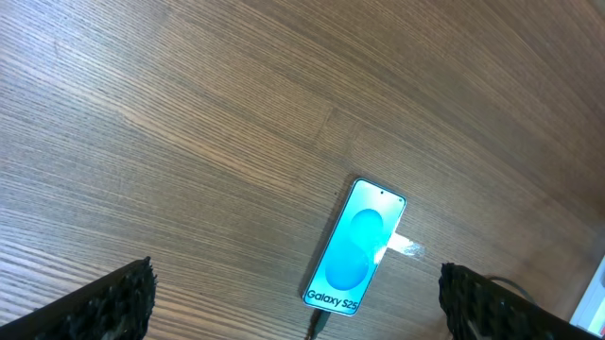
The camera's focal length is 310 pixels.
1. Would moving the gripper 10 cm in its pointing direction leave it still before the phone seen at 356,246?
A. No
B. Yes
B. Yes
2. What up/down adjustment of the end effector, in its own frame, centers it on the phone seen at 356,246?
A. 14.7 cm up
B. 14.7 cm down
B. 14.7 cm down
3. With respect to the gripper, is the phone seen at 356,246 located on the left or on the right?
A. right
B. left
A. right
